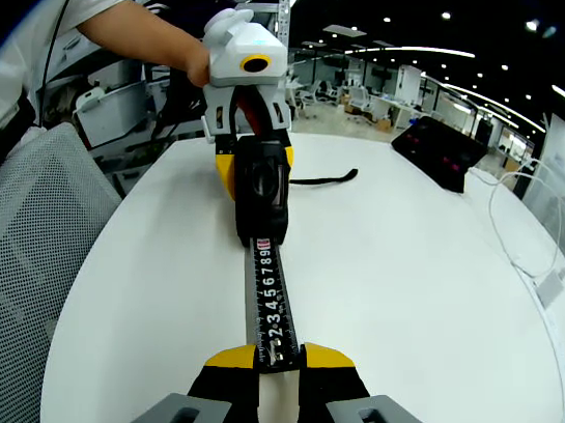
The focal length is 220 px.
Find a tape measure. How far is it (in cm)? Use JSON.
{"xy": [276, 342], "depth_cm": 11.5}
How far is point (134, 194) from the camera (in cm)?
26.7
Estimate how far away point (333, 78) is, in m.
4.278
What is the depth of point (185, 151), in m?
0.390
